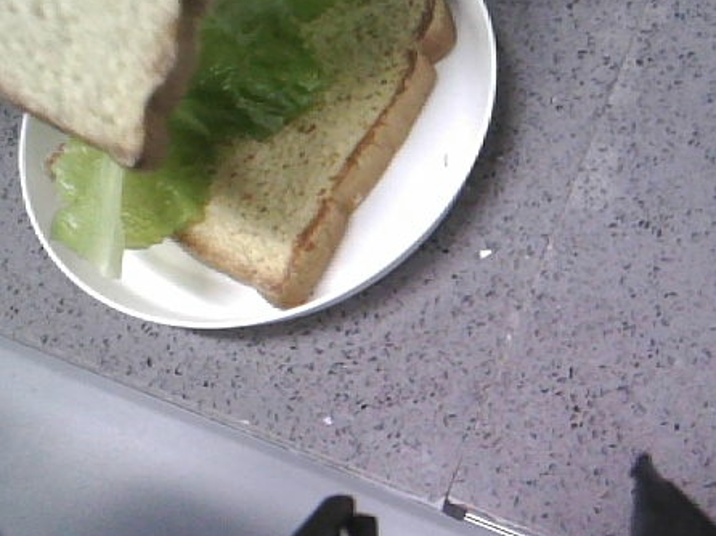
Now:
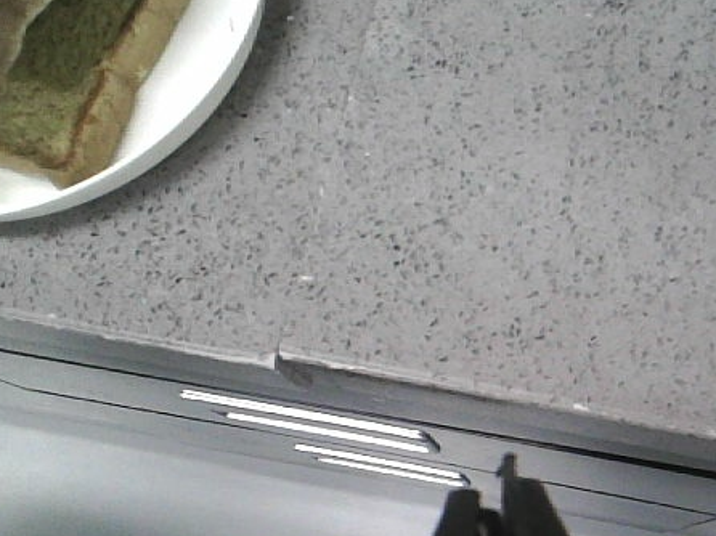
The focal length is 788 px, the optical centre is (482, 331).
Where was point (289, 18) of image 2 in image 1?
[500, 158]
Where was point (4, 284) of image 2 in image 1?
[206, 383]
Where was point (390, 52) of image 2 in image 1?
[595, 205]
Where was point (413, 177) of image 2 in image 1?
[601, 338]
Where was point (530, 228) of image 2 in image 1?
out of view
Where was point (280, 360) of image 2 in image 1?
[448, 504]
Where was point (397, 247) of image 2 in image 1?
[576, 409]
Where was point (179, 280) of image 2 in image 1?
[364, 406]
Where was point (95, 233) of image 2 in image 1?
[294, 347]
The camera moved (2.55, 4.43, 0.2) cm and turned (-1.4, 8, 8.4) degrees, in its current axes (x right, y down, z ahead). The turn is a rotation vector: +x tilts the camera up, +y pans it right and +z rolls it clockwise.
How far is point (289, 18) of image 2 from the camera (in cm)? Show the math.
In image 1: (500, 158)
Lens distortion: small
Corrected for the turn = (500, 158) rotated by (1.4, -8, -8.4) degrees = (362, 143)
Shift in y = 143 − 18 = 125 px
Pixels from centre = 143 − 331 = -188 px
Depth = (focal length × move down − pixels from centre × move ahead) ÷ shift = (788 × 4.43 − (-188) × 0.2) ÷ 125 = (3490.84 − (-37.6)) ÷ 125 = 3528.44 ÷ 125 = 28.2 cm
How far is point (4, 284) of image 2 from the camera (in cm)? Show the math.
In image 1: (206, 383)
Lens distortion: small
Corrected for the turn = (206, 383) rotated by (1.4, -8, -8.4) degrees = (86, 417)
Shift in y = 417 − 284 = 133 px
Pixels from centre = 417 − 331 = 86 px
Depth = (focal length × move down − pixels from centre × move ahead) ÷ shift = (788 × 4.43 − 86 × 0.2) ÷ 133 = (3490.84 − 17.2) ÷ 133 = 3473.64 ÷ 133 = 26.1 cm
